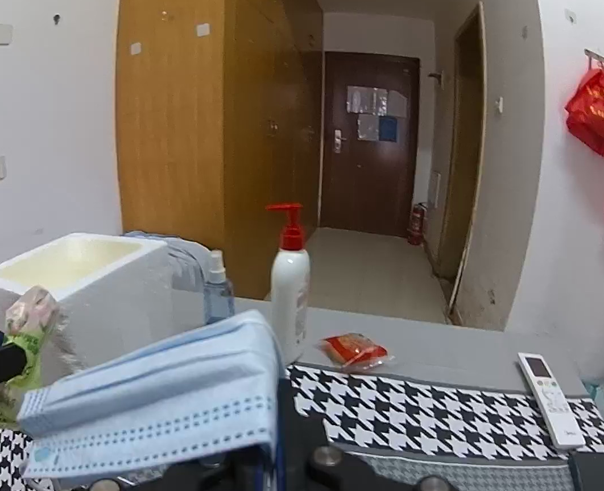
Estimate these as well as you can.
The scene depth at the spot at column 431, row 277 is 2.77 meters.
The camera is separated from the spot at column 497, row 312 by 1.37 meters.
Between the spot at column 86, row 198 and the spot at column 19, row 248, the nearer to the camera turns out to be the spot at column 19, row 248.
